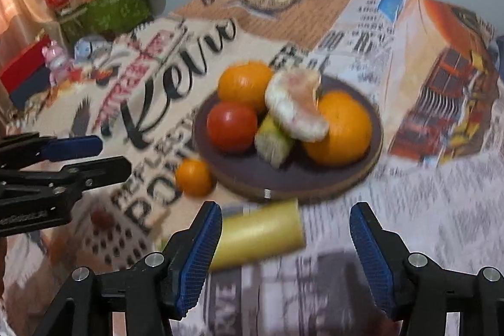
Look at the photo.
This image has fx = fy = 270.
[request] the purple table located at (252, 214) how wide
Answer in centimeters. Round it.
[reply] The camera can't see the purple table from here.
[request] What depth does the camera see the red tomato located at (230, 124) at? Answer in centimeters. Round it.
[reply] That's 23cm.
